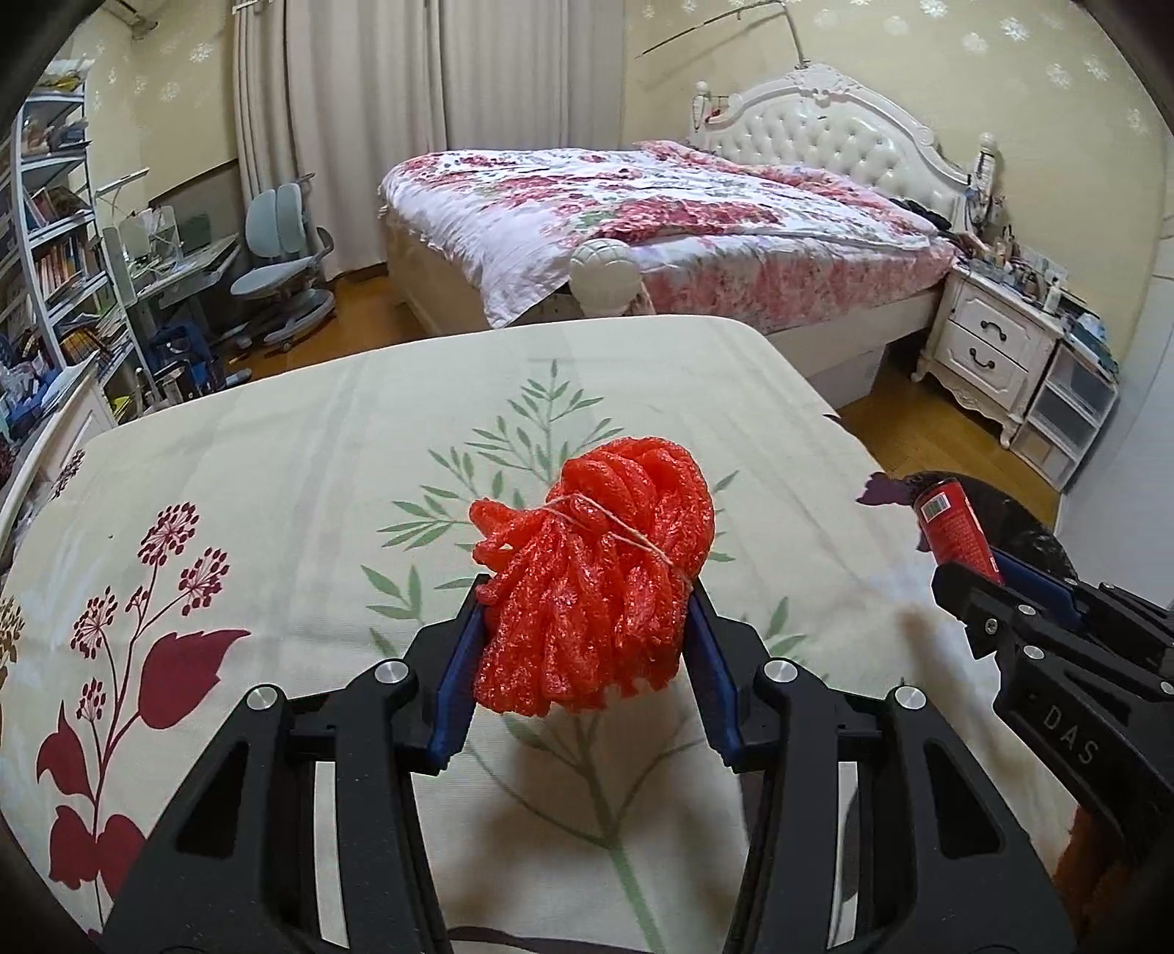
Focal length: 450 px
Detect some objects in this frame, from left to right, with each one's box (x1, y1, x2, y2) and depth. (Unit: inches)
office chair: [230, 173, 335, 351], 63.6 in
floral blanket: [381, 142, 954, 332], 27.5 in
bed: [385, 64, 968, 407], 61.6 in

